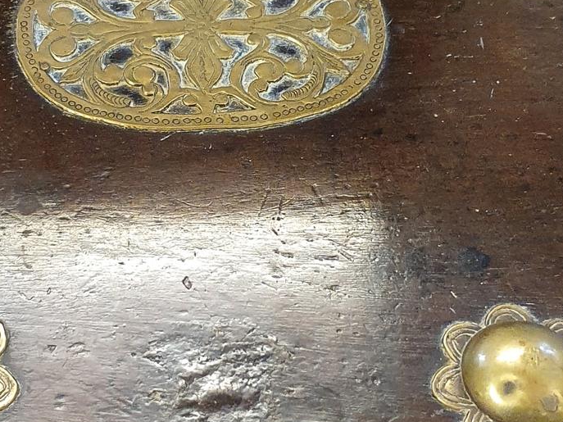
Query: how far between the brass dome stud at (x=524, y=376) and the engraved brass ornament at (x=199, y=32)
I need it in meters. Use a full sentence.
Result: Going straight from the brass dome stud at (x=524, y=376) to the engraved brass ornament at (x=199, y=32) covers 0.172 meters.
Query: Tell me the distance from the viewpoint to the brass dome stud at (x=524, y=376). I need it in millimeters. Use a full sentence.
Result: The brass dome stud at (x=524, y=376) appears at a camera distance of 471 millimeters.
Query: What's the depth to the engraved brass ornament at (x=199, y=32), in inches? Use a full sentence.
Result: Along the camera's viewing axis, the engraved brass ornament at (x=199, y=32) is 21.6 inches out.
